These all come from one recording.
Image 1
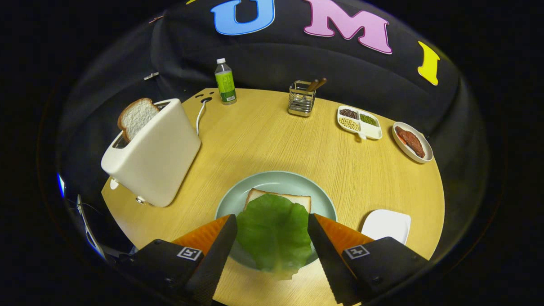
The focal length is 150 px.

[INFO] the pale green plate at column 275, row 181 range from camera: 27 cm.
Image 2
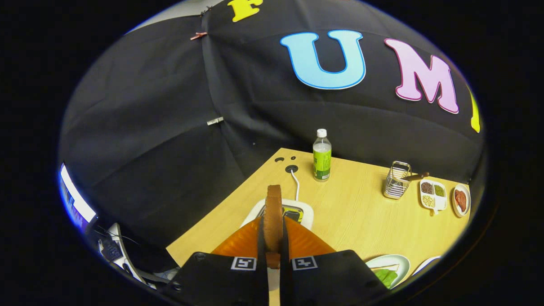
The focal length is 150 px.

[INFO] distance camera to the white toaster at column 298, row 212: 24 cm.
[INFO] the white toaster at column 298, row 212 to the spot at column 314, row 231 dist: 17 cm.
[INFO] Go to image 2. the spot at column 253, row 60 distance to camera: 60 cm.
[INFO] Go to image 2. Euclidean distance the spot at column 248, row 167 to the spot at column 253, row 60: 76 cm.
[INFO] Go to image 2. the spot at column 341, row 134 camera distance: 61 cm.
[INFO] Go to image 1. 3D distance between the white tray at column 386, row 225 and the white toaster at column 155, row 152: 47 cm.
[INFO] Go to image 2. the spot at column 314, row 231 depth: 34 cm.
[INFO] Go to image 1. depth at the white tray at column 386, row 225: 19 cm.
